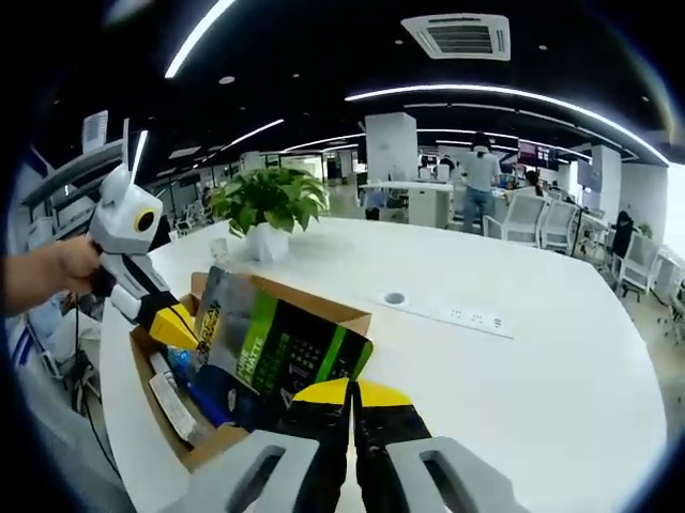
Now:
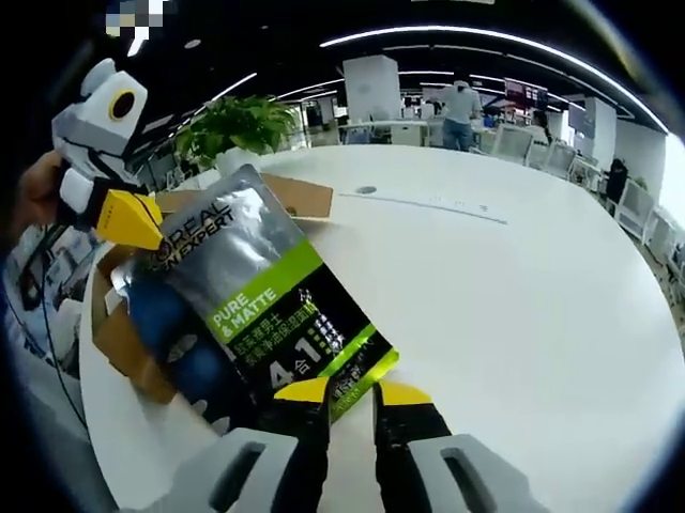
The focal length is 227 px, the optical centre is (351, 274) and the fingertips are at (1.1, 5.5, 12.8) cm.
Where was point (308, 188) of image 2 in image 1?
[348, 311]
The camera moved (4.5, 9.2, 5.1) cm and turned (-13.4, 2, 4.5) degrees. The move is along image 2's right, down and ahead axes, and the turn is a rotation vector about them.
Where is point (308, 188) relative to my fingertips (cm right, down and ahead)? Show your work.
Same point in image 1: (348, 311)
Lens distortion: too large to triangulate
Estimated depth ≈ 24.1 cm
Right of the camera ≈ -4.9 cm
Down from the camera ≈ -9.8 cm
Offset = (right, down, depth) − fingertips = (-4.9, -9.8, 24.1) − (1.1, 5.5, 12.8) = (-6.0, -15.3, 11.3) cm
Would closing now pinch that exact spot? no
